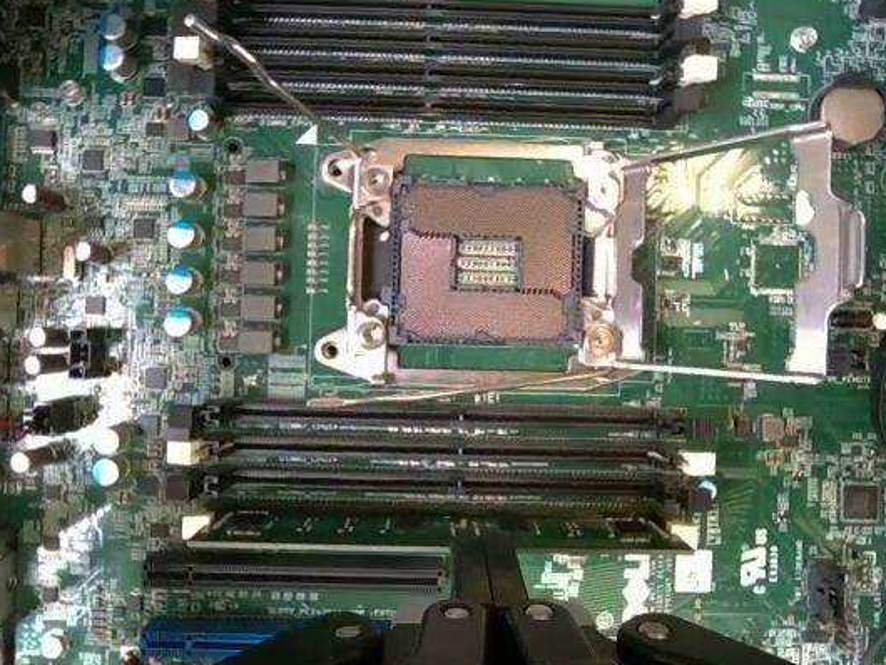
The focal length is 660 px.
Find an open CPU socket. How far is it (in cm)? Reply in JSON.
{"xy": [490, 263], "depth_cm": 20.5}
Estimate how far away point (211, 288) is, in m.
0.204
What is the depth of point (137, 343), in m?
0.203
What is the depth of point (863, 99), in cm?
20.4
